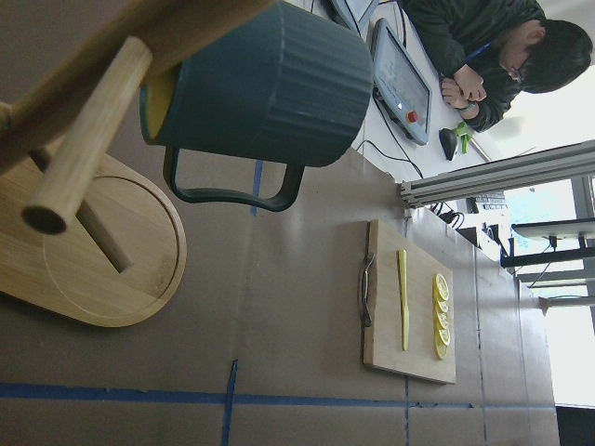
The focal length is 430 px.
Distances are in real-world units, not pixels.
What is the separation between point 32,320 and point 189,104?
24.1cm

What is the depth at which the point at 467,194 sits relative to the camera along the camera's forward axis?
0.80 meters

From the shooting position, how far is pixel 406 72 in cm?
118.8

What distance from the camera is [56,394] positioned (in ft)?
1.06

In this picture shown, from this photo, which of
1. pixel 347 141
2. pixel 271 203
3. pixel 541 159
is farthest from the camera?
pixel 541 159

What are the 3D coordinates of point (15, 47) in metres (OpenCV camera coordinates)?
(-0.222, -0.140, 0.337)

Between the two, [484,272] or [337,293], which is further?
[484,272]

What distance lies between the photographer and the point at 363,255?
2.294 ft

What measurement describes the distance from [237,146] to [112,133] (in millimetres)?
82

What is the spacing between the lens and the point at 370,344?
0.66 meters

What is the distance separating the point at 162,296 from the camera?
0.39 meters

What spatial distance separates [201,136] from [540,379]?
5.504ft

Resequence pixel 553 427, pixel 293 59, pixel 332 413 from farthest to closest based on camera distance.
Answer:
pixel 553 427 > pixel 332 413 > pixel 293 59

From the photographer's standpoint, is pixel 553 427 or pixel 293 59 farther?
pixel 553 427

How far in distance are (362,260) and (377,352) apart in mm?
143

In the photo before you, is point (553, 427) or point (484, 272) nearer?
point (484, 272)

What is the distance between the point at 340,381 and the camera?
0.60 meters

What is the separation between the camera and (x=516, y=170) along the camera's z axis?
720 millimetres

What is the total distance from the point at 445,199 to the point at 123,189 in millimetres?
628

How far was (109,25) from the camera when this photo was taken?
158mm

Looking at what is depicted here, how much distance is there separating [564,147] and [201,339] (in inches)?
24.59

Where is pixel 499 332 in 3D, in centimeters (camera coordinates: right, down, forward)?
(56.4, 29.8, 120.8)

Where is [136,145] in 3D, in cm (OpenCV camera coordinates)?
(-15.3, -7.6, 40.8)
